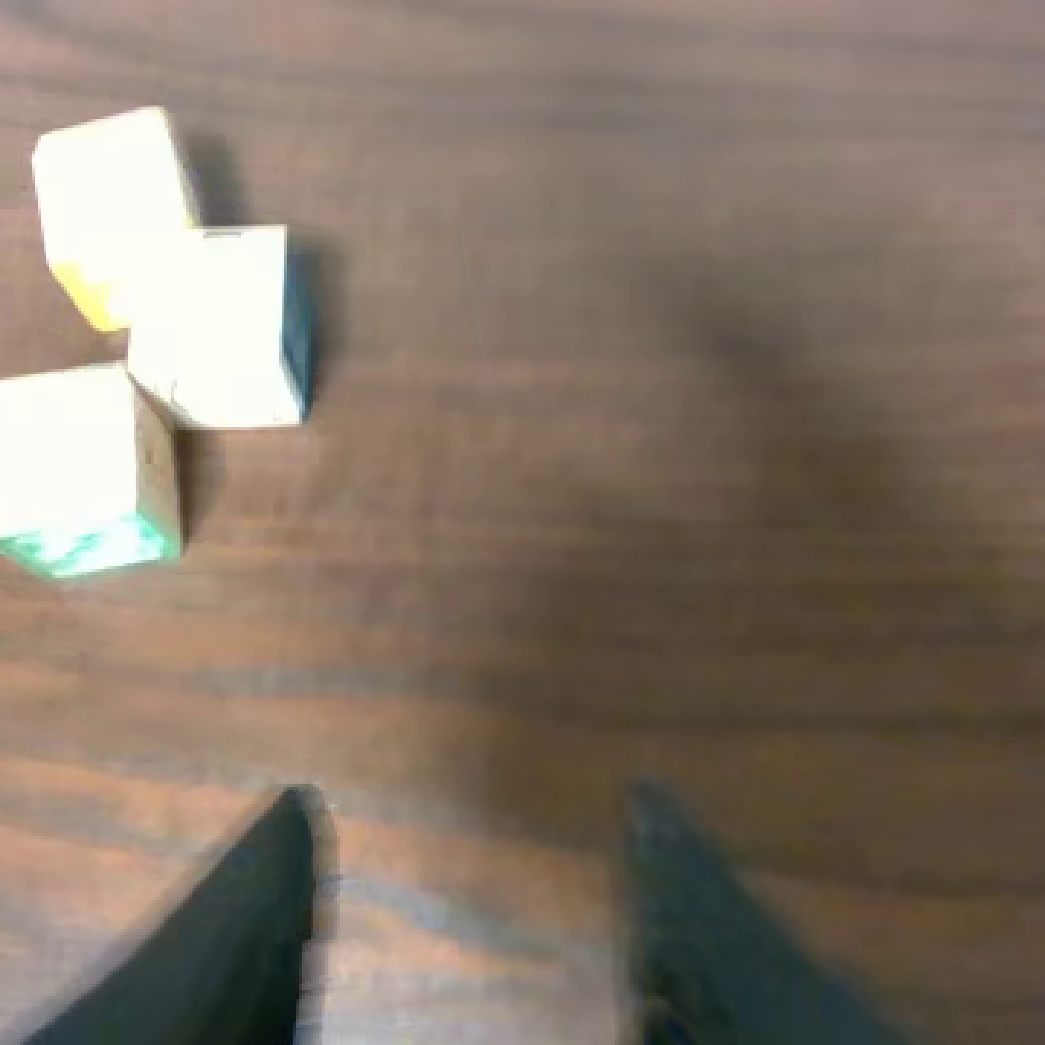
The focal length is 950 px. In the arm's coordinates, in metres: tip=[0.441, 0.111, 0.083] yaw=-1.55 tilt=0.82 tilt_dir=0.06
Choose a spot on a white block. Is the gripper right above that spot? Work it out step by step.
White block: at (222, 329)
Where the gripper would land: (471, 883)
Offset right in the picture ~ -0.048 m
Offset up in the picture ~ 0.102 m
Picture right, in the arm's axes = (cos(yaw), sin(yaw)) = (cos(-1.55), sin(-1.55)) = (0.021, -1.000)
Picture up, in the arm's axes = (-sin(yaw), cos(yaw)) = (1.000, 0.021)
Move = offset right * picture right + offset up * picture up = -0.048 * (0.021, -1.000) + 0.102 * (1.000, 0.021) = (0.101, 0.050) m
Target = tip + move = (0.441, 0.111) + (0.101, 0.050) = (0.542, 0.161) m
Length of the move = sqrt(0.101**2 + 0.050**2) = 0.113 m
Lined up (within 0.02 m)? 0.113 >= 0.02, so no
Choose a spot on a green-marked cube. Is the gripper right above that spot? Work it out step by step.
Green-marked cube: at (82, 503)
Where the gripper would land: (471, 883)
Offset right in the picture ~ -0.072 m
Offset up in the picture ~ 0.066 m
Picture right, in the arm's axes = (cos(yaw), sin(yaw)) = (cos(-1.55), sin(-1.55)) = (0.021, -1.000)
Picture up, in the arm's axes = (-sin(yaw), cos(yaw)) = (1.000, 0.021)
Move = offset right * picture right + offset up * picture up = -0.072 * (0.021, -1.000) + 0.066 * (1.000, 0.021) = (0.064, 0.073) m
Target = tip + move = (0.441, 0.111) + (0.064, 0.073) = (0.505, 0.184) m
Length of the move = sqrt(0.064**2 + 0.073**2) = 0.097 m
Lined up (within 0.02 m)? 0.097 >= 0.02, so no
